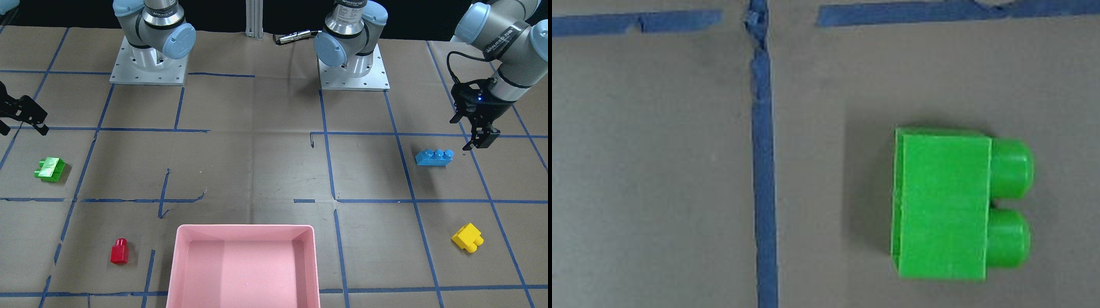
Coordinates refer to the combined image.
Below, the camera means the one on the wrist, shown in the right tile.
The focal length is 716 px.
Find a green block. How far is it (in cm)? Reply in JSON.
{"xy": [958, 206], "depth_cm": 31.1}
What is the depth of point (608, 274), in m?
0.36
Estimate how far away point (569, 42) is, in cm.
34.9
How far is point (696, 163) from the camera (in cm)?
34.9
